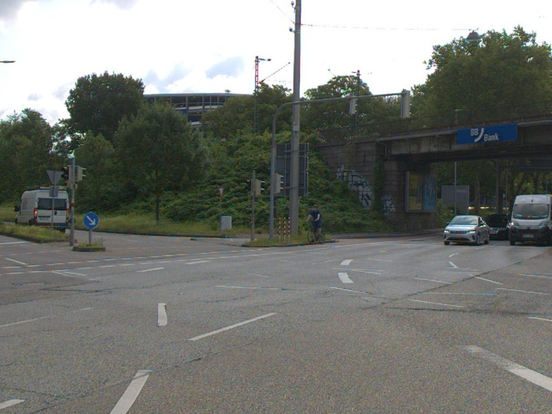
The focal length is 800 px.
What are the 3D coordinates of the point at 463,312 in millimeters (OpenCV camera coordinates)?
(3297, 1765, 13883)

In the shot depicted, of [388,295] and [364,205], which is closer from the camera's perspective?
[388,295]

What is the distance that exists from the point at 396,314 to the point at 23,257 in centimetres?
2672

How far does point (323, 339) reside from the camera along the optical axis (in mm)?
10769

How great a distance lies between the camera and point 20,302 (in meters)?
18.0

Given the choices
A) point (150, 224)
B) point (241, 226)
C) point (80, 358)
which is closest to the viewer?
point (80, 358)

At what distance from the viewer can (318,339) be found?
35.3ft

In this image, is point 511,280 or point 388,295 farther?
point 511,280

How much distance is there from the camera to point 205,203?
62.8 m

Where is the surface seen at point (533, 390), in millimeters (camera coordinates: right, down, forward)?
(2344, 1592, 7156)

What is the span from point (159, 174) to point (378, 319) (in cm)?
4445

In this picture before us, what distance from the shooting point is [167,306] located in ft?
53.3

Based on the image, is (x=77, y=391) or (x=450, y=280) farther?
(x=450, y=280)

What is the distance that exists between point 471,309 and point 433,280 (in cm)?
811

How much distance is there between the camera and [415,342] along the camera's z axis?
33.4 ft

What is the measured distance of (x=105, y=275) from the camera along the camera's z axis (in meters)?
26.1

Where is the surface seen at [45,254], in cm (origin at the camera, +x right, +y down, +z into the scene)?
(-1044, 202, 3697)

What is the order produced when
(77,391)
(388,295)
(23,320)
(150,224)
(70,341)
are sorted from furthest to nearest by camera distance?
(150,224) → (388,295) → (23,320) → (70,341) → (77,391)

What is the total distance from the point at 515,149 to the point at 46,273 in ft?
97.1

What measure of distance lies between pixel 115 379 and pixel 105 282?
1536 centimetres

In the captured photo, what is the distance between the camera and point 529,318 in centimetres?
1276

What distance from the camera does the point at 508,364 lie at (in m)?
8.40

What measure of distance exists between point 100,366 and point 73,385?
107 centimetres
